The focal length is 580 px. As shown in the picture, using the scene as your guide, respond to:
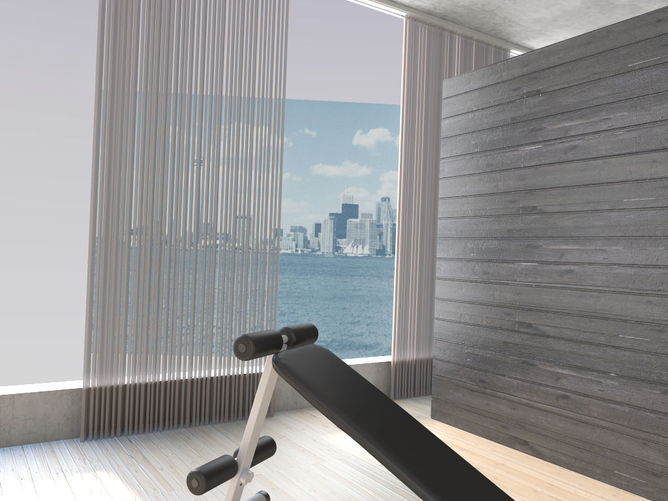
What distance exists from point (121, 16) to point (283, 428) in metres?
2.43

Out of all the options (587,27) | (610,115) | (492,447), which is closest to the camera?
(610,115)

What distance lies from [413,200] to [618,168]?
1.65m

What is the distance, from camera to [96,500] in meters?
2.29

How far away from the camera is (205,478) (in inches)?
72.6

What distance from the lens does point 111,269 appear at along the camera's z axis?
3.07m

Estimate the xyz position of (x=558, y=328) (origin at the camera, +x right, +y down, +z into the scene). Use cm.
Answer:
(113, 39, 291)

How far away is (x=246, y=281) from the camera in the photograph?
345 centimetres

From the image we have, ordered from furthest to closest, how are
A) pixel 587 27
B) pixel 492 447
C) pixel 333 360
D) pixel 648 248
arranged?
pixel 587 27, pixel 492 447, pixel 648 248, pixel 333 360

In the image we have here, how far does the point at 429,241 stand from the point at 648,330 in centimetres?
189

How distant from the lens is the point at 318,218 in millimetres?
32845

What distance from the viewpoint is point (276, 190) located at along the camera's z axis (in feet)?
11.7

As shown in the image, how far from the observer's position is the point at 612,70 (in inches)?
107

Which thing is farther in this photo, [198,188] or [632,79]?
[198,188]

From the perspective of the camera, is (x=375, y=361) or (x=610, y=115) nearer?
(x=610, y=115)

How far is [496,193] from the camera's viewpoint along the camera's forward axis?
3279 mm

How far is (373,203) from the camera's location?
33.0m

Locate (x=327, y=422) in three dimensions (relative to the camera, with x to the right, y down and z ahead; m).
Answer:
(-0.04, 1.03, 3.48)

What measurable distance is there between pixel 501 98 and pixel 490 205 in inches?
23.7

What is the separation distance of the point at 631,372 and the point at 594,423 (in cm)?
32

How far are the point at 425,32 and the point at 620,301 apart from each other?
97.3 inches

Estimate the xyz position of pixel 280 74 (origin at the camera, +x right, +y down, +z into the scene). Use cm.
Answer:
(-33, -108, 356)

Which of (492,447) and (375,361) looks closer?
(492,447)
